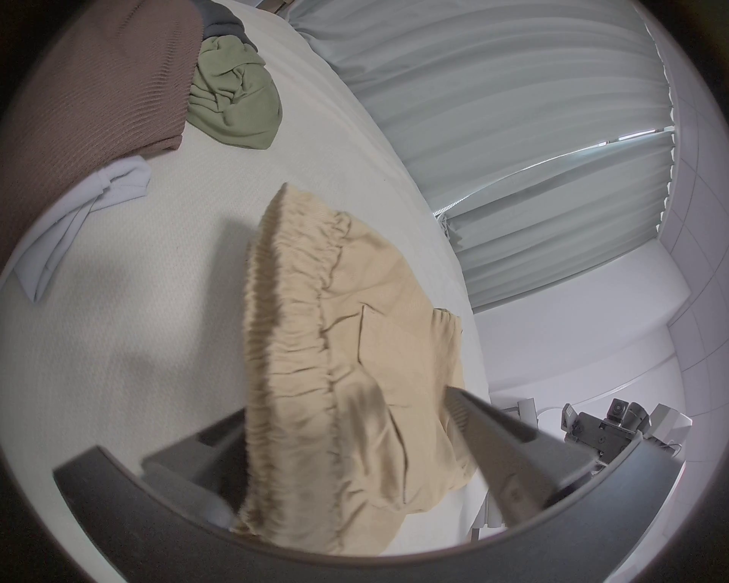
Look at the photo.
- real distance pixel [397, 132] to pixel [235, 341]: 1.180m
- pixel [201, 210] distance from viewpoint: 0.087m
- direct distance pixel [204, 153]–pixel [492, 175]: 1.360m
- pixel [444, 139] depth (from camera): 0.843m
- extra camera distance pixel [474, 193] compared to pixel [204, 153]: 0.969m
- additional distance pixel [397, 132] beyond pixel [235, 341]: 0.768m
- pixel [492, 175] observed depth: 0.940m
